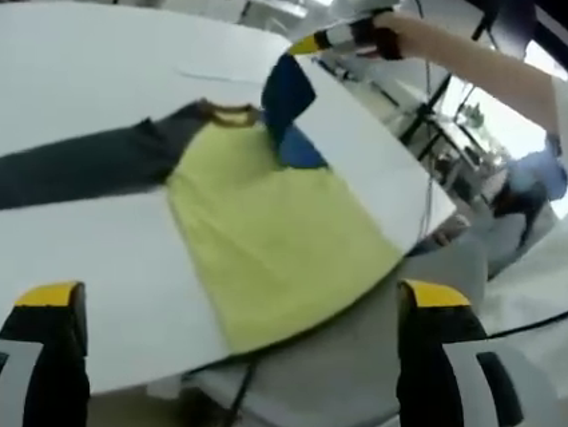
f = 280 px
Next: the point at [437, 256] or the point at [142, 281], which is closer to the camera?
The point at [142, 281].
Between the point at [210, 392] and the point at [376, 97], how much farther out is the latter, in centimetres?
425.3 cm.
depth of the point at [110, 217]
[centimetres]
29.4 cm.
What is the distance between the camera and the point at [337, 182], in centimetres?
57.6 cm.
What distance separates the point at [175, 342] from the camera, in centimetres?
25.2 cm.
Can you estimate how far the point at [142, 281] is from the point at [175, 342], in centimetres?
7.5 cm.
